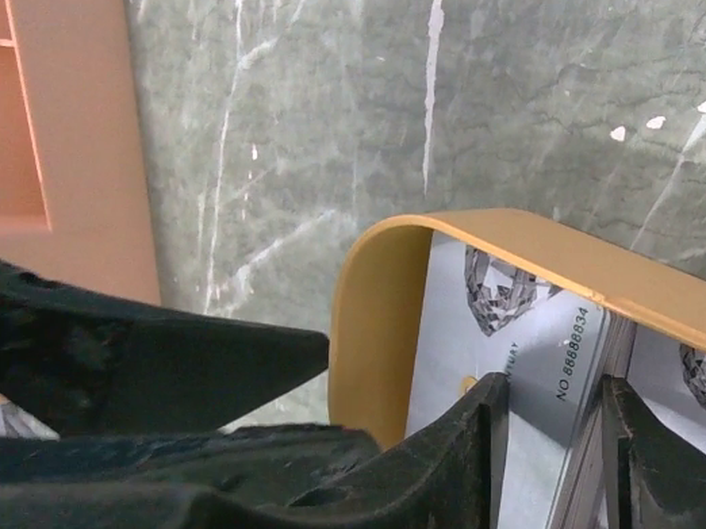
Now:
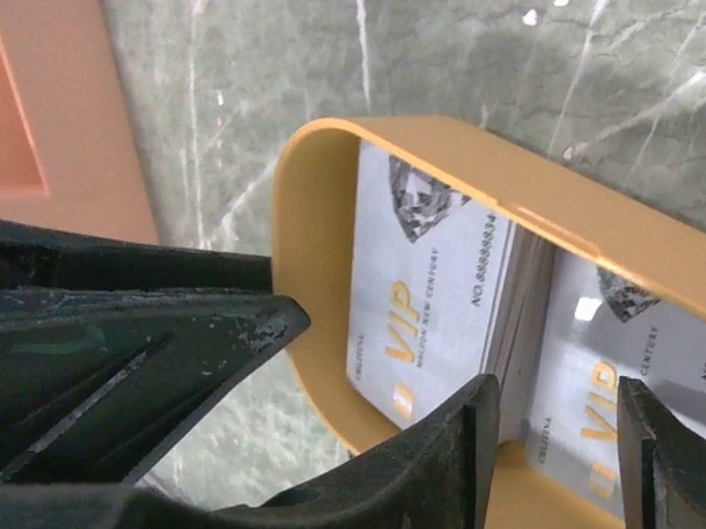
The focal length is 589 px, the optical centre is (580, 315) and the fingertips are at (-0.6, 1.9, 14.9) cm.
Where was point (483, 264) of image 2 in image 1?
[571, 357]
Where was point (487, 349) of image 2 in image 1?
[571, 447]
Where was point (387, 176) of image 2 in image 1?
[462, 270]
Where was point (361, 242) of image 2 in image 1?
[427, 336]
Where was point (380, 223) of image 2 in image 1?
[451, 317]
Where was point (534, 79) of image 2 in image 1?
[616, 191]
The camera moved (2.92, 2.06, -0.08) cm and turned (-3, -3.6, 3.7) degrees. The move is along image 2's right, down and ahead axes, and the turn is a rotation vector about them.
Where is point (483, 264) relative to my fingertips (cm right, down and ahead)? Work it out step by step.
In image 1: (571, 357)
Lens distortion: small
Without the rotation = (571, 357) rotated by (3, 3.6, -3.7) degrees = (610, 325)
Parallax in x = 610 - 483 = 127 px
Pixels from centre = 610 - 580 = 30 px
Depth = (focal length × move right - pixels from centre × move ahead) / parallax = (589 × 2.92 - 30 × (-0.08)) / 127 = (1719.88 - (-2.4)) / 127 = 1722.28 / 127 = 13.6 cm
Right of the camera = (x - centre x) × depth / focal length = (483 - 580) × 13.6 / 589 = -2.2 cm
Down from the camera = (y - centre y) × depth / focal length = (264 - 315) × 13.6 / 589 = -1.2 cm
From the fingertips = (right, down, depth) - fingertips = (-2.2, -1.2, 13.6) - (-0.6, 1.9, 14.9) = (-1.6, -3.1, -1.3) cm
Would the fingertips close on that exact spot? no
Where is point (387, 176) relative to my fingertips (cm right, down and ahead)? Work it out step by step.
In image 1: (462, 270)
Lens distortion: small
Without the rotation = (462, 270) rotated by (3, 3.6, -3.7) degrees = (496, 246)
Parallax in x = 496 - 387 = 109 px
Pixels from centre = 496 - 580 = -84 px
Depth = (focal length × move right - pixels from centre × move ahead) / parallax = (589 × 2.92 - (-84) × (-0.08)) / 109 = (1719.88 - 6.72) / 109 = 1713.16 / 109 = 15.7 cm
Right of the camera = (x - centre x) × depth / focal length = (387 - 580) × 15.7 / 589 = -5.1 cm
Down from the camera = (y - centre y) × depth / focal length = (176 - 315) × 15.7 / 589 = -3.7 cm
From the fingertips = (right, down, depth) - fingertips = (-5.1, -3.7, 15.7) - (-0.6, 1.9, 14.9) = (-4.5, -5.6, 0.8) cm
Would the fingertips close on that exact spot? no
